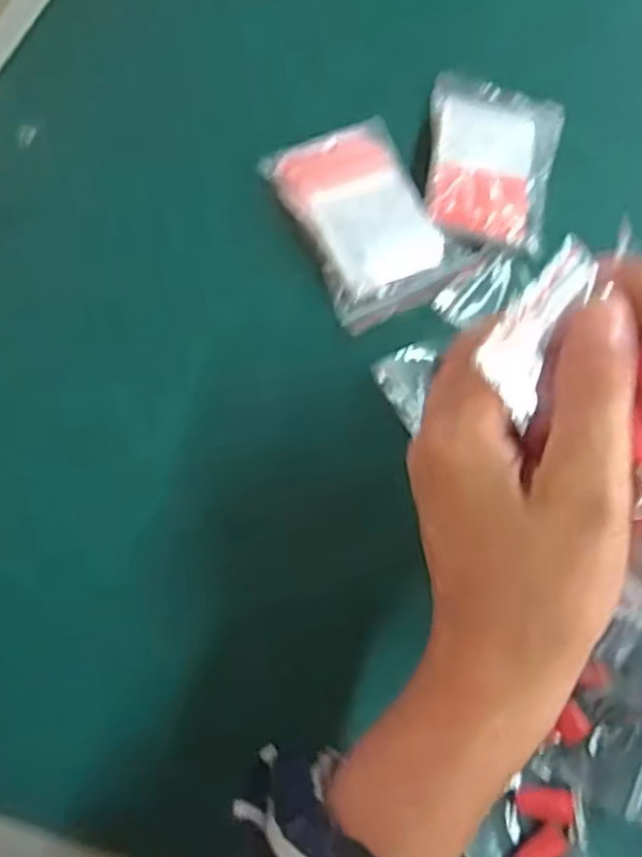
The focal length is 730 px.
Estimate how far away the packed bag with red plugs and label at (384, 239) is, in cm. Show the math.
Opposite edges: (331, 132), (420, 305)
True size ≈ 10.4 cm
Apparent size = √((420 − 331)² + (305 − 132)²) = 195 px
Depth = focal length × true size ÷ apparent size = 730 × 10.4 ÷ 195 = 38.9 cm
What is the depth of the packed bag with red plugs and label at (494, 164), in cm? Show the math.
Opposite edges: (500, 87), (469, 240)
True size ≈ 8.8 cm
Apparent size = √((500 − 469)² + (240 − 87)²) = 156 px
Depth = focal length × true size ÷ apparent size = 730 × 8.8 ÷ 156 = 41.2 cm
